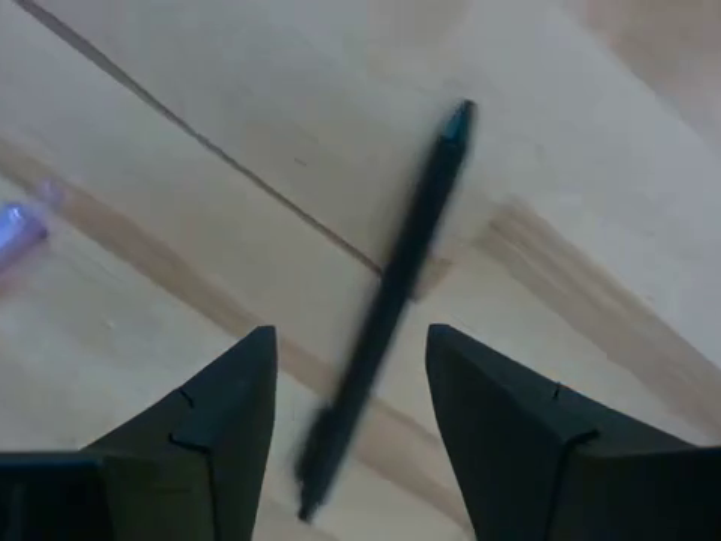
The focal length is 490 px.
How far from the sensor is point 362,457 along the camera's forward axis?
0.17 metres

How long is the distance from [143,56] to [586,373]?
0.17 metres

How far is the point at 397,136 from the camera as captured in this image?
139mm

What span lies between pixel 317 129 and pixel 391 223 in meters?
0.03

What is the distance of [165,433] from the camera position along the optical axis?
0.193 ft

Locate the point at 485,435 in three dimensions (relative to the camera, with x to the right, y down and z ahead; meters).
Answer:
(0.020, 0.027, 0.082)

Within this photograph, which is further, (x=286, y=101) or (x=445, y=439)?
(x=286, y=101)

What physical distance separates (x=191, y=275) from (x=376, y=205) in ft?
0.20

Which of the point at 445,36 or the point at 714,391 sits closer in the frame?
the point at 445,36

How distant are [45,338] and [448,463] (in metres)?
0.14

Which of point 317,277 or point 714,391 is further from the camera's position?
point 714,391

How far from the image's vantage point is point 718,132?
14.6cm

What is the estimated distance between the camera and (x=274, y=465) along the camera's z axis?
0.550ft

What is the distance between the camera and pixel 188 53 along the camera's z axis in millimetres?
128

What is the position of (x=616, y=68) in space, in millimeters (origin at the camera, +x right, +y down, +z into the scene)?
(69, -55, 138)

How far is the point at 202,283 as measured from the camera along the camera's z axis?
0.481ft

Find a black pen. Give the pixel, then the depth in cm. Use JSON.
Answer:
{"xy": [386, 302], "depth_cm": 15.3}

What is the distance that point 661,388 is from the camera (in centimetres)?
16.9
